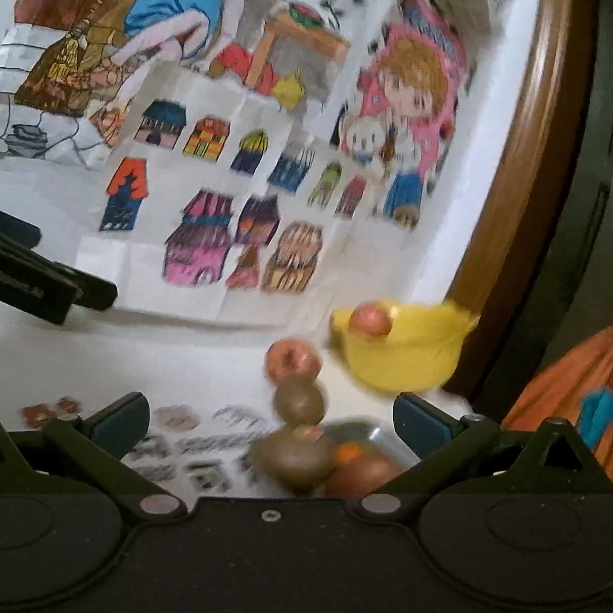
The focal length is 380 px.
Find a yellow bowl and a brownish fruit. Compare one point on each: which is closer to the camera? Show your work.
Yellow bowl: pixel (417, 358), depth: about 44.8 cm
Brownish fruit: pixel (298, 402), depth: about 36.7 cm
Depths: 36.7 < 44.8
Answer: brownish fruit
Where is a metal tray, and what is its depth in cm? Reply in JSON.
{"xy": [355, 429], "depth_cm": 39.9}
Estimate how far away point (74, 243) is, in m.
0.339
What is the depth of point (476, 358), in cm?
69.0
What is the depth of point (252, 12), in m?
0.312
